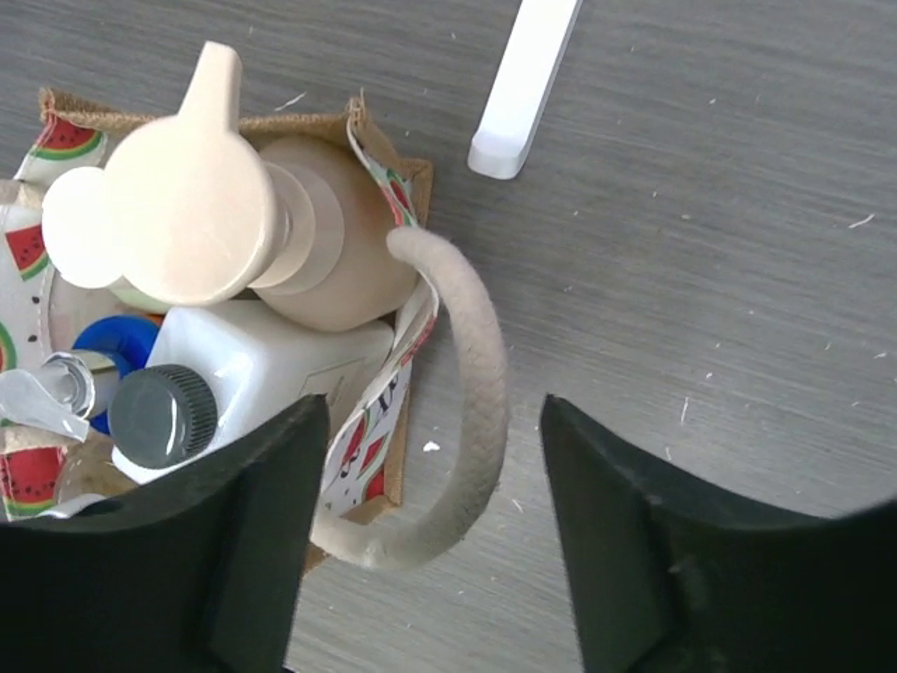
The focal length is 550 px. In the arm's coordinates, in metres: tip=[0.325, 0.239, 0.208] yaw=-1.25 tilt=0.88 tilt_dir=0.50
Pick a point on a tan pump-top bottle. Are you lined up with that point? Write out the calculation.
Tan pump-top bottle: at (194, 218)
Going straight down, the gripper lands at: (506, 367)
Gap right in the image: about -0.055 m
Gap up in the image: about 0.049 m
Image right, in the arm's axes = (cos(yaw), sin(yaw)) = (cos(-1.25), sin(-1.25)) = (0.315, -0.949)
Image up, in the arm's axes = (-sin(yaw), cos(yaw)) = (0.949, 0.315)
Move = gap right * image right + gap up * image up = -0.055 * (0.315, -0.949) + 0.049 * (0.949, 0.315) = (0.029, 0.068) m
Target = tip + move = (0.325, 0.239) + (0.029, 0.068) = (0.354, 0.307) m
Distance to move = sqrt(0.029^2 + 0.068^2) = 0.074 m
Lined up (within 0.02 m)? 0.074 >= 0.02, so no
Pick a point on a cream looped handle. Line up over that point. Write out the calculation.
Cream looped handle: at (381, 547)
Going straight down, the gripper lands at: (506, 367)
Gap right in the image: about -0.009 m
Gap up in the image: about -0.033 m
Image right, in the arm's axes = (cos(yaw), sin(yaw)) = (cos(-1.25), sin(-1.25)) = (0.315, -0.949)
Image up, in the arm's axes = (-sin(yaw), cos(yaw)) = (0.949, 0.315)
Move = gap right * image right + gap up * image up = -0.009 * (0.315, -0.949) + (-0.033) * (0.949, 0.315) = (-0.034, -0.002) m
Target = tip + move = (0.325, 0.239) + (-0.034, -0.002) = (0.291, 0.237) m
Distance to move = sqrt((-0.034)^2 + (-0.002)^2) = 0.034 m
Lined up to begin with (within 0.02 m)? 0.034 >= 0.02, so no
